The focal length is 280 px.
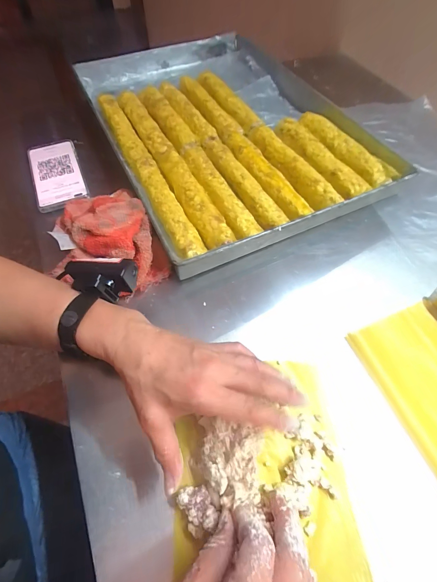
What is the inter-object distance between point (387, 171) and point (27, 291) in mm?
516

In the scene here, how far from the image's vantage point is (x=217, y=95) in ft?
1.790

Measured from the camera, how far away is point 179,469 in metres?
0.233

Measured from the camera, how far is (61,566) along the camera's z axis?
1.083 feet

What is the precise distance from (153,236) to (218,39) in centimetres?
58.6

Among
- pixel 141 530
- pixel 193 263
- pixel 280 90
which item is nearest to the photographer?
pixel 141 530

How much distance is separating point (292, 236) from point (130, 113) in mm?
377

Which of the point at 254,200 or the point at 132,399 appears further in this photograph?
the point at 254,200

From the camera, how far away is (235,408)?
0.228m

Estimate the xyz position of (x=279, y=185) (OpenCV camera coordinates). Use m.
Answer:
(0.090, -0.160, 0.422)

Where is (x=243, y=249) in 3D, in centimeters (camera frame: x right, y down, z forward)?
(3.2, -5.6, 37.5)

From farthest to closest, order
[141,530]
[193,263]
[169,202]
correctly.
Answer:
[169,202]
[193,263]
[141,530]

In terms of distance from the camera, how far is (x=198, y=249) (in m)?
0.360

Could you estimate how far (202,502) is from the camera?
0.821ft

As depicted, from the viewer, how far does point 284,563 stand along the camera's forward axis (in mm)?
192

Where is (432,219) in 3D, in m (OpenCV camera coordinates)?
(0.327, -0.111, 0.438)

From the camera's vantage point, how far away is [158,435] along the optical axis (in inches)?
9.21

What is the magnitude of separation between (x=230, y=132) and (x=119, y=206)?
252mm

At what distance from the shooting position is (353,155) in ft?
1.518

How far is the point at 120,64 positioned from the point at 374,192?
0.582 meters

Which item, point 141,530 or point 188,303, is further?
point 188,303

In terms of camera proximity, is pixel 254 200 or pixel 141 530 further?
pixel 254 200

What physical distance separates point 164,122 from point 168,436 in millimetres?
517
